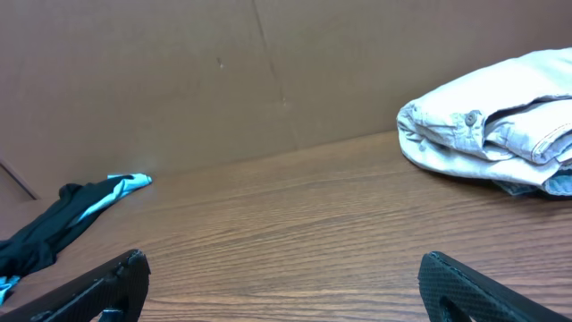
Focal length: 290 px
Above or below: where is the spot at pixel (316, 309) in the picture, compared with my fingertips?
Below

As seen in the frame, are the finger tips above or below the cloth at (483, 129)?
Below

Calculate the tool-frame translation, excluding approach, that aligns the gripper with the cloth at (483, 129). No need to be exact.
24 cm right; 4 cm down

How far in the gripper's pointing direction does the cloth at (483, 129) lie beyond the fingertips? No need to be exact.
Roughly 26 cm

